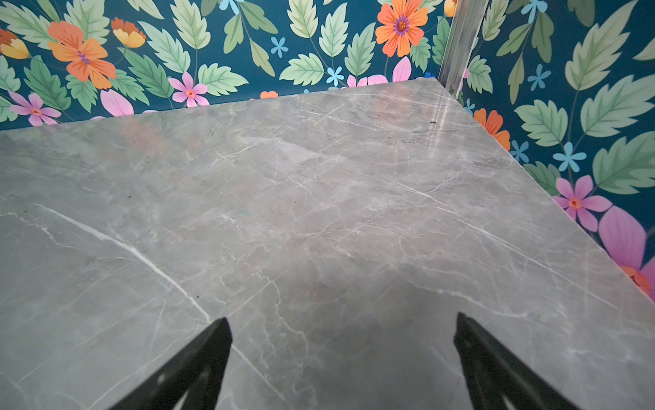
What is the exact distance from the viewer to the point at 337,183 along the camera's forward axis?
10.03 inches

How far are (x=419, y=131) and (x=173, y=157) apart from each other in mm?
325

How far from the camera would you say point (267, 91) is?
41.6 centimetres

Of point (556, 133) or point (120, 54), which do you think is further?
point (120, 54)

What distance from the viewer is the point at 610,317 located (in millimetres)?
161

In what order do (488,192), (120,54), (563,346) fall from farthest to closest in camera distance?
(120,54) → (488,192) → (563,346)

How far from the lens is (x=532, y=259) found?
190 mm

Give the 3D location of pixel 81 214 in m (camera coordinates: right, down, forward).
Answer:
(-0.274, 0.016, 0.240)

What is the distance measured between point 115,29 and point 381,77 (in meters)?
0.41

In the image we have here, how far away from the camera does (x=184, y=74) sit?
1.238 feet

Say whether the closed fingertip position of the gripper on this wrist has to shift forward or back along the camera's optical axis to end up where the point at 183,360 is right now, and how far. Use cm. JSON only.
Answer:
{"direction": "back", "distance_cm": 2.6}

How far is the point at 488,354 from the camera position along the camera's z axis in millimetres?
74

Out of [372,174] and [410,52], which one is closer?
[372,174]

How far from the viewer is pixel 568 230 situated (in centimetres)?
20.7

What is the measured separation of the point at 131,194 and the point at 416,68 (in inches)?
18.41

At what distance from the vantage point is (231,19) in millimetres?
341

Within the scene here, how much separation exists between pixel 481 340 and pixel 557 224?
20.0cm

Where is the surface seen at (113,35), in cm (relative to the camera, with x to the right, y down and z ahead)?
(-33.2, -21.9, 33.1)

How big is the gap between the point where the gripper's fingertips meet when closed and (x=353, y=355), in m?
0.08

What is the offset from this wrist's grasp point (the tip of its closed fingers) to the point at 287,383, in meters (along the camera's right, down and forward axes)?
(-0.034, 0.059, 0.050)

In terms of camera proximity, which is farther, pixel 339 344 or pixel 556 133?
pixel 556 133

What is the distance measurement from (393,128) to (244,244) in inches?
9.11

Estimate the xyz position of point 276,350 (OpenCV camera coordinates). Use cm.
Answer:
(-4.5, 9.7, 15.6)

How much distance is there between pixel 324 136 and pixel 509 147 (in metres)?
0.28

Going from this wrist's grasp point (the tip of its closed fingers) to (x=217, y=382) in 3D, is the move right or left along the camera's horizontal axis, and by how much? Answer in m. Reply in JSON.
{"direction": "left", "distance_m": 0.046}

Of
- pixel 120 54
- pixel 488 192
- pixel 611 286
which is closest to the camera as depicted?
pixel 611 286

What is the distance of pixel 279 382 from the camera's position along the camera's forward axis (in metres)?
0.14
